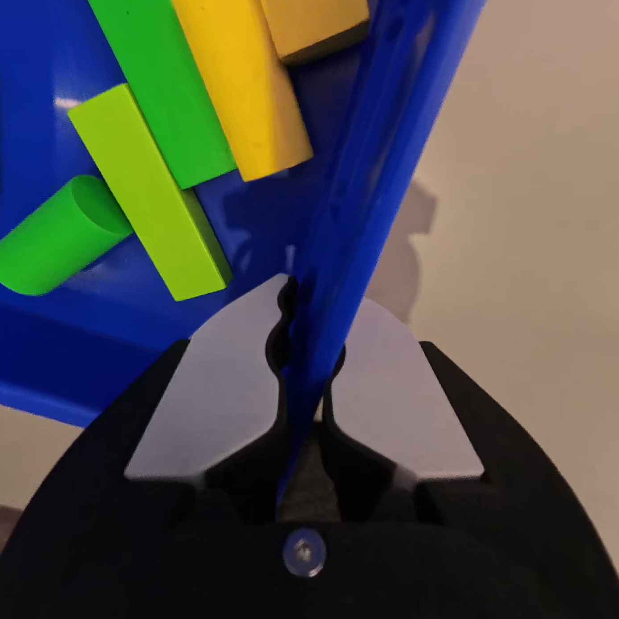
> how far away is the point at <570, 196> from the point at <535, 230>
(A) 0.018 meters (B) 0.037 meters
(A) 0.018 meters
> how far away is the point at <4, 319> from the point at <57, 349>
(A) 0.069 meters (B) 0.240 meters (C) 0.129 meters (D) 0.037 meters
(D) 0.037 meters
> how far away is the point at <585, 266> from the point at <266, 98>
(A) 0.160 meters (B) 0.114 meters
(A) 0.160 meters
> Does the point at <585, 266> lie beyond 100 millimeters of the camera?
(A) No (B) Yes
(B) Yes
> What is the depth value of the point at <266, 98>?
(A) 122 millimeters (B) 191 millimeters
(A) 122 millimeters
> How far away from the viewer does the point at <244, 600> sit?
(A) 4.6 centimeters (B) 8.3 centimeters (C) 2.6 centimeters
(A) 4.6 centimeters
